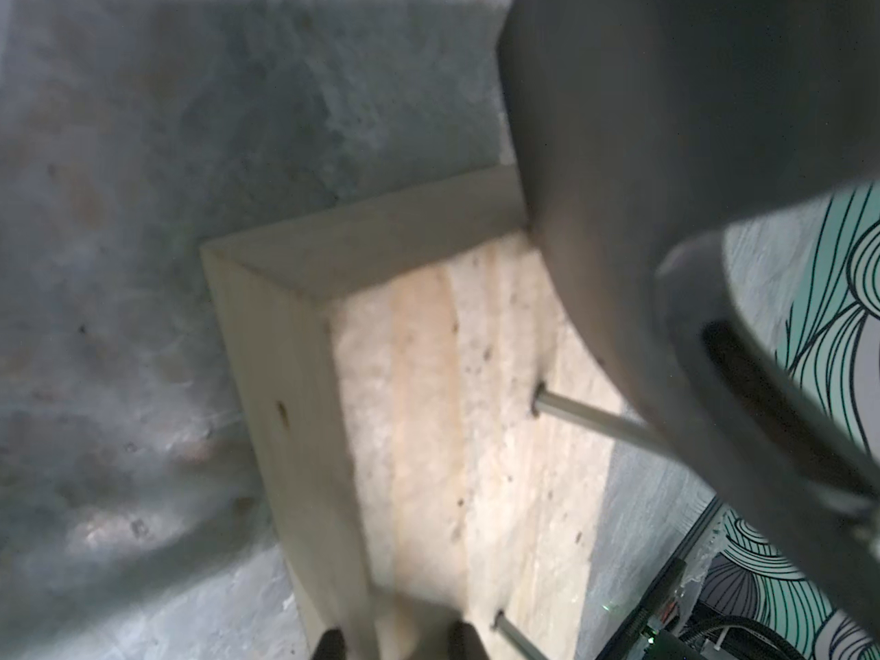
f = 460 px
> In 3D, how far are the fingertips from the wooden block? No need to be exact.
3 inches
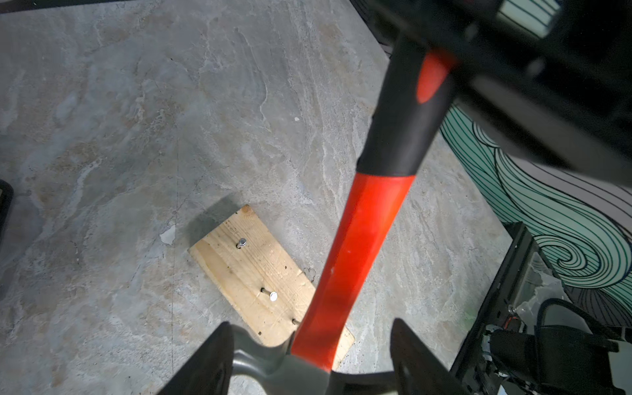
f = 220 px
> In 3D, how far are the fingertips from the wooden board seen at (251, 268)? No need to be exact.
6 inches
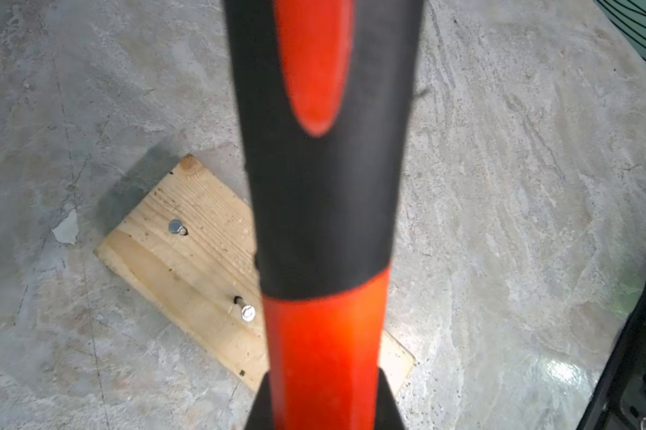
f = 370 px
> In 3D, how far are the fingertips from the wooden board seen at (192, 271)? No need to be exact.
6 inches
